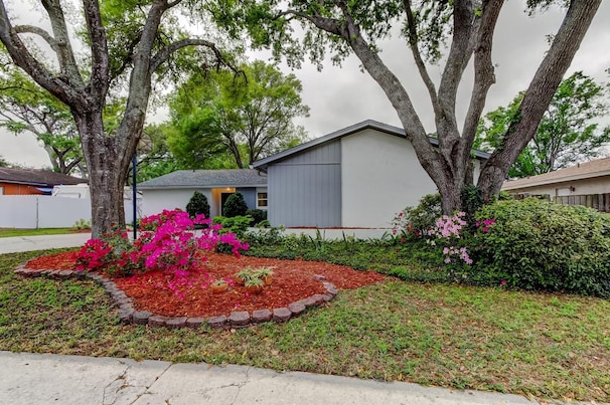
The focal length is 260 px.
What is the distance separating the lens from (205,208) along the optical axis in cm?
1368

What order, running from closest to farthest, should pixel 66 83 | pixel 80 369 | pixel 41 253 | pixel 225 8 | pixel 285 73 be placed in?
pixel 80 369 → pixel 66 83 → pixel 41 253 → pixel 225 8 → pixel 285 73

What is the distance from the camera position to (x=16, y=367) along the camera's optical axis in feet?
6.99

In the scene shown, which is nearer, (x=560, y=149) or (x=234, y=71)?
(x=234, y=71)

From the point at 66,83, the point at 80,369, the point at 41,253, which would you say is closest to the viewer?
the point at 80,369

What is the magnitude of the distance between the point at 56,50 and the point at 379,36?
769 cm

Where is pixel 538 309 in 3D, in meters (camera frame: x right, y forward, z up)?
(3.05, 3.32, -1.40)

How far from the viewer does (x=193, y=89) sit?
937 cm

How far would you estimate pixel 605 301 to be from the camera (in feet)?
11.9

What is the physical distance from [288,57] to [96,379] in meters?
8.90

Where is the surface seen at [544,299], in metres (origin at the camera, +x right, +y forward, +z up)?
(3.45, 3.66, -1.41)

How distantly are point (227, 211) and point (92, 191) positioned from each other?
26.0 feet

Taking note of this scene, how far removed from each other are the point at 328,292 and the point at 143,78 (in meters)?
5.97

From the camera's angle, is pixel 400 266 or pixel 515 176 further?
pixel 515 176

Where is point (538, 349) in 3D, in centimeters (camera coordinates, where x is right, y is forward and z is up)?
(219, 238, -139)

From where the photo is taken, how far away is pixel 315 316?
3.01 m

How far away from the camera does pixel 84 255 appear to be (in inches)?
169

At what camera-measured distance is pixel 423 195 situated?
28.2ft

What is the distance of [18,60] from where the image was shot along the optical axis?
4354mm

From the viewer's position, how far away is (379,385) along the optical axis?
190cm

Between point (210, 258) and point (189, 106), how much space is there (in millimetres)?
6528

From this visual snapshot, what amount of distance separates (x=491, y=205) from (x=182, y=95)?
10020mm

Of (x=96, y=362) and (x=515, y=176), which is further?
(x=515, y=176)
